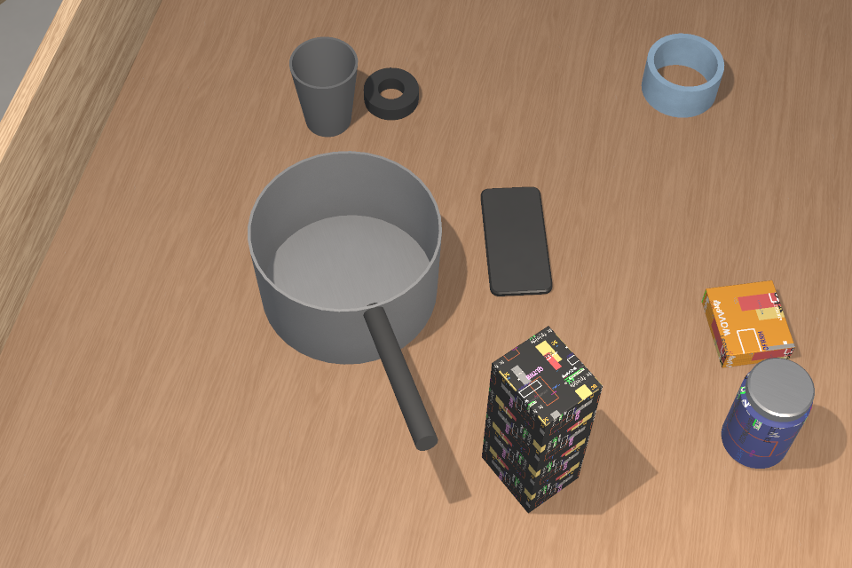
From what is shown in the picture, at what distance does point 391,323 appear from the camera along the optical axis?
53.12 inches

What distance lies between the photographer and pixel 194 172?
153.3 centimetres

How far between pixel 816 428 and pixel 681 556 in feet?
0.68

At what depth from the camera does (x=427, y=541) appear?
129.7cm

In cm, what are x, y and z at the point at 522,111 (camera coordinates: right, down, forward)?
(11.6, -20.8, 158.6)

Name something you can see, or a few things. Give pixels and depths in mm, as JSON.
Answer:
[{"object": "phone", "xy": [516, 241], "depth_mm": 1476}, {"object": "jar", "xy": [768, 413], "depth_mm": 1243}]

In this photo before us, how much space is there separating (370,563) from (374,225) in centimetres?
39.6

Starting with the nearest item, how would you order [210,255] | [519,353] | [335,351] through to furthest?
[519,353], [335,351], [210,255]

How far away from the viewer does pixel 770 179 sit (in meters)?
1.53

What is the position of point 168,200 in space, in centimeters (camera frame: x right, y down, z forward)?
(-29.6, -9.6, 151.2)

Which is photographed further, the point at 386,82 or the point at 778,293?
the point at 386,82

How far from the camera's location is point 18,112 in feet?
4.42

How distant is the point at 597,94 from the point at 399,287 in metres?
0.37

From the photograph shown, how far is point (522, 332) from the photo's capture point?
142.3cm

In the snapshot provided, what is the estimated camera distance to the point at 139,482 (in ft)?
4.35

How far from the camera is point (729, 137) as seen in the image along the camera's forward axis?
1.57m

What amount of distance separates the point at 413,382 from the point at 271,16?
62.9cm

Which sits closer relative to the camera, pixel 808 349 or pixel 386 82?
pixel 808 349
